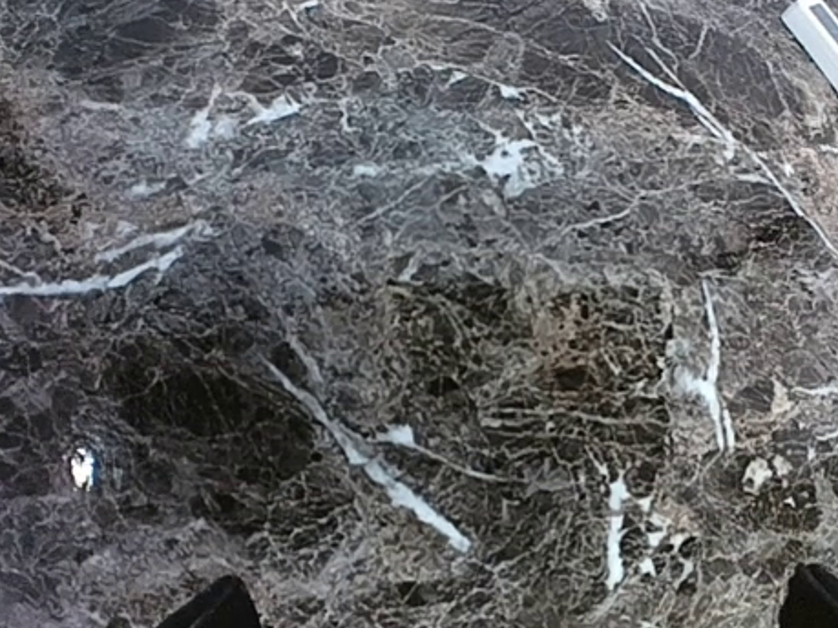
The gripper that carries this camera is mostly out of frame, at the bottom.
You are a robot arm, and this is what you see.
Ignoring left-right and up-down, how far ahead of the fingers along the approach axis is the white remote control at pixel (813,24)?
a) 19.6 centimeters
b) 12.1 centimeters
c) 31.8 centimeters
c
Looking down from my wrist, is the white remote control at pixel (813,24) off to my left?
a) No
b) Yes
a
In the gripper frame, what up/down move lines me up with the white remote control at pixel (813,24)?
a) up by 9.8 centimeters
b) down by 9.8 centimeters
a
